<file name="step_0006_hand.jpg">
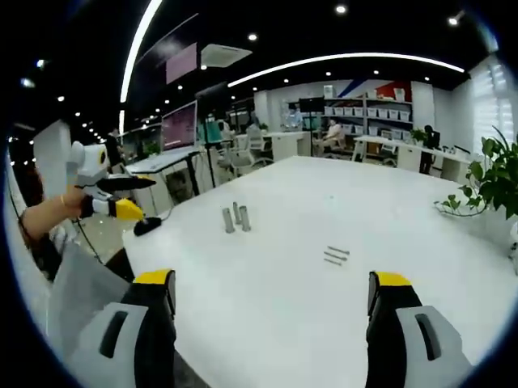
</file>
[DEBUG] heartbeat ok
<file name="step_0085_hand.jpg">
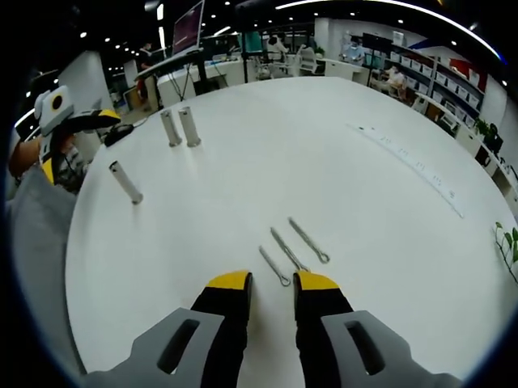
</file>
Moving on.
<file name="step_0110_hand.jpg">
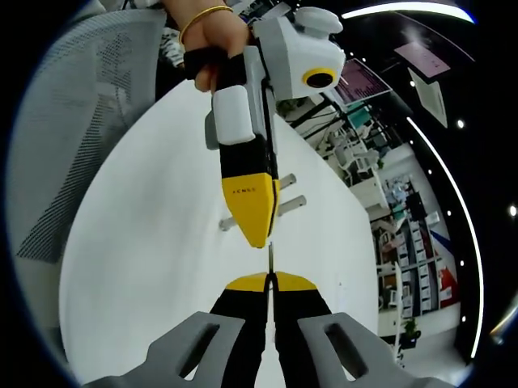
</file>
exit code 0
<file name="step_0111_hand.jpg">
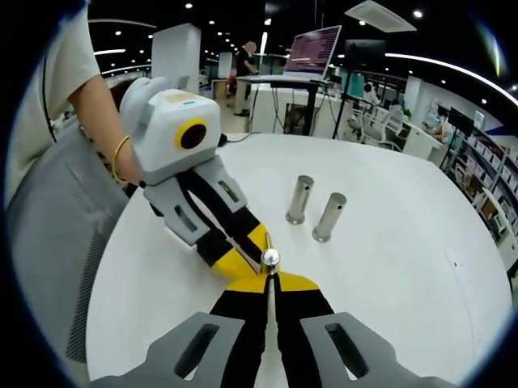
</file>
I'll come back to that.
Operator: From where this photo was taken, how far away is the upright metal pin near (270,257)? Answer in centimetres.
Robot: 12 centimetres.
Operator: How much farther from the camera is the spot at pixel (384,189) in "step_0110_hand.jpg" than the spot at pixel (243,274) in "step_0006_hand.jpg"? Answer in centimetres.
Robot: 366 centimetres.
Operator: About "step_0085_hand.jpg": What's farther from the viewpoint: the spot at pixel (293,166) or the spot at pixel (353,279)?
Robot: The spot at pixel (293,166).
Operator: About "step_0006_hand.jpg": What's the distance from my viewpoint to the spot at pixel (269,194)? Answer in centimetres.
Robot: 63 centimetres.
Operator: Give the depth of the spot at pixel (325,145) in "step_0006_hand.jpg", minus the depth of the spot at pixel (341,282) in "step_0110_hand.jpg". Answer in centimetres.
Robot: 353 centimetres.
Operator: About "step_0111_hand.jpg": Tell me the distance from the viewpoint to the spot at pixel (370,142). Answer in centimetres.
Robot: 191 centimetres.
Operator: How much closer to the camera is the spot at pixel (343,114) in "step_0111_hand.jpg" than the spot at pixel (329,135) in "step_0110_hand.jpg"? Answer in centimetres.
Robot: 47 centimetres.
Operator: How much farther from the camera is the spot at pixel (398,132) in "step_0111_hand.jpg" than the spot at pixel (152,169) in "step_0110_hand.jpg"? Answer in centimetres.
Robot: 234 centimetres.
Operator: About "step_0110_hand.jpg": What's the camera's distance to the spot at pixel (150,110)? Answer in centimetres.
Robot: 20 centimetres.
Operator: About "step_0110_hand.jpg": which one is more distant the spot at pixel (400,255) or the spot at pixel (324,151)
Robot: The spot at pixel (400,255).
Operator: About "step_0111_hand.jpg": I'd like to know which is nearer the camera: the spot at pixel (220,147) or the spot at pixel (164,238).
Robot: The spot at pixel (164,238).
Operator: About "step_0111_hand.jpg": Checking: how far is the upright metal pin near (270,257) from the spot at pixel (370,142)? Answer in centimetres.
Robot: 239 centimetres.
